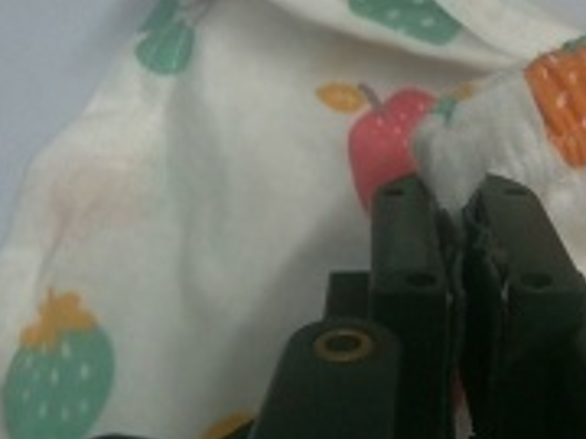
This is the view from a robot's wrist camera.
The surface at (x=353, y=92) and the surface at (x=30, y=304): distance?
7.7 centimetres

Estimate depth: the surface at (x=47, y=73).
16.7 centimetres

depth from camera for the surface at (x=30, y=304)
14.6 centimetres

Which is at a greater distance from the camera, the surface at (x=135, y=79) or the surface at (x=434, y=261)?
the surface at (x=135, y=79)

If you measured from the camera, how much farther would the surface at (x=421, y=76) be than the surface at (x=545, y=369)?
7.3 centimetres

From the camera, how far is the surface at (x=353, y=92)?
14.8 centimetres

